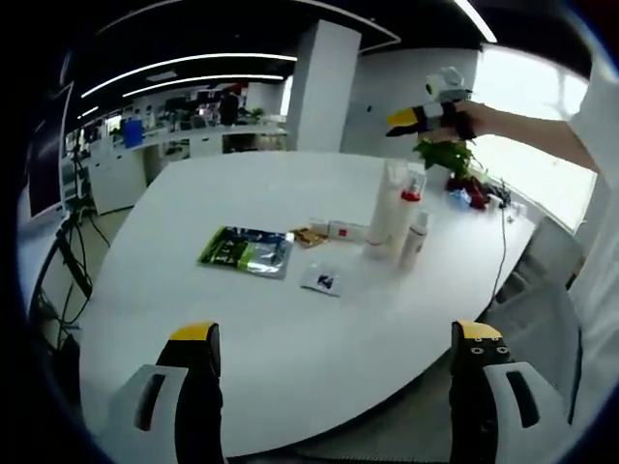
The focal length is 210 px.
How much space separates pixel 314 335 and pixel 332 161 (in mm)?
930

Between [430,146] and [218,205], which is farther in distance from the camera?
[430,146]

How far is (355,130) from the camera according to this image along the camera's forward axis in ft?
10.293

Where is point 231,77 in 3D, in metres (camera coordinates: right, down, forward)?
(-2.349, -3.858, 3.369)

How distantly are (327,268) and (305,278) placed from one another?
0.154ft

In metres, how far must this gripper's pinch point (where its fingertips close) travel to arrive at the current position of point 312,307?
0.153

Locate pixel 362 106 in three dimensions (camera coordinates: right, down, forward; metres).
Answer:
(0.551, -2.186, 2.879)

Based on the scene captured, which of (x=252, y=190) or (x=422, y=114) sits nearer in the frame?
(x=422, y=114)

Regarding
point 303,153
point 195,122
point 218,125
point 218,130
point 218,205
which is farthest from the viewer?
point 218,125

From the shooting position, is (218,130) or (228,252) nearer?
(228,252)

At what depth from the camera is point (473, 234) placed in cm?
57.4

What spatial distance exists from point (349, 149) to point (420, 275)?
11.176 feet

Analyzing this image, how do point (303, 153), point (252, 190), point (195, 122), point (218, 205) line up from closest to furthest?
point (218, 205), point (252, 190), point (303, 153), point (195, 122)

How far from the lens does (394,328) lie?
256mm

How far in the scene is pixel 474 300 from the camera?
313 millimetres

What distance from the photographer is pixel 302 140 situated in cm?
258.2

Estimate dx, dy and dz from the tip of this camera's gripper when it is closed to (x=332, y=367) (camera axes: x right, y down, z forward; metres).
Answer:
(0.006, 0.097, 0.075)

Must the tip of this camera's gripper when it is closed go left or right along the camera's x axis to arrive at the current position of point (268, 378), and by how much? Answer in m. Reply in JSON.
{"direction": "left", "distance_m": 0.063}

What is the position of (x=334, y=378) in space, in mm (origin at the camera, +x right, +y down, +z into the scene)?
(6, 155, 188)

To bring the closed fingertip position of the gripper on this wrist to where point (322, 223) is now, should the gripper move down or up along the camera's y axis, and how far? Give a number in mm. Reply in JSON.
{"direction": "up", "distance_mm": 79}

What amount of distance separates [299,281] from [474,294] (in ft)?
1.130

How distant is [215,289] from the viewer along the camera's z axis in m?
0.259

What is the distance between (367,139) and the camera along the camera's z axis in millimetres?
3019

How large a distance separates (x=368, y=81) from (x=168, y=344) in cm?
373.5

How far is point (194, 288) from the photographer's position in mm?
250

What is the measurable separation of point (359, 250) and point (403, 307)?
0.147 m

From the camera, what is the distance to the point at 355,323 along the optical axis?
0.844 ft
